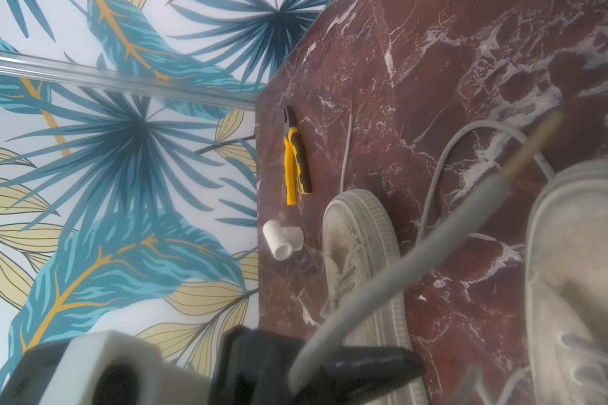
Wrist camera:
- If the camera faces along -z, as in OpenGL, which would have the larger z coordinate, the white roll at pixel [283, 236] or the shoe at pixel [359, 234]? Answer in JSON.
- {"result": "the shoe"}
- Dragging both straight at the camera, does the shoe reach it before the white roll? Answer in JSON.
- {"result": "yes"}
